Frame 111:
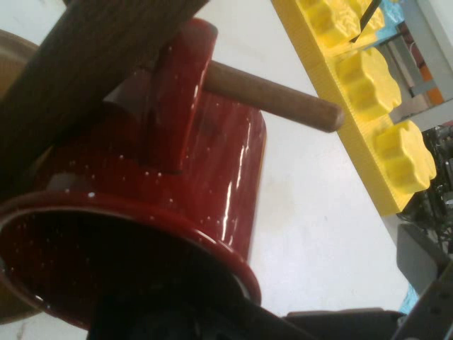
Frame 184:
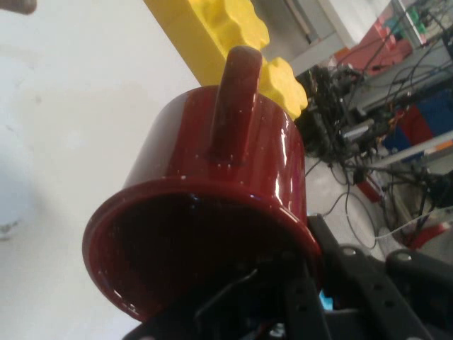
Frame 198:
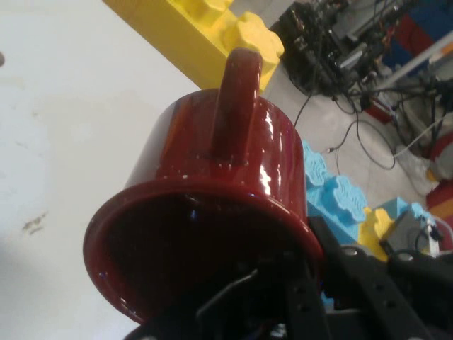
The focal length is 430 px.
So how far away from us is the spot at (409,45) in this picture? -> 2823 mm
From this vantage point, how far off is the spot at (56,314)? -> 359 mm
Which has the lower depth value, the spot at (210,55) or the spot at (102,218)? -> the spot at (102,218)
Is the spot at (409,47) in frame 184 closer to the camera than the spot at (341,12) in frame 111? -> no
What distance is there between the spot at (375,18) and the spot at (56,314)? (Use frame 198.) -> 1980 mm
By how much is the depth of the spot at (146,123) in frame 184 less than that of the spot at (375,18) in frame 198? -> 1527 mm
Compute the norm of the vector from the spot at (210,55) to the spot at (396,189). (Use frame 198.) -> 1633 mm
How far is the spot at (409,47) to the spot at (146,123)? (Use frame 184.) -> 2746 mm
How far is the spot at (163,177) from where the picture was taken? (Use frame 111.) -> 132 mm
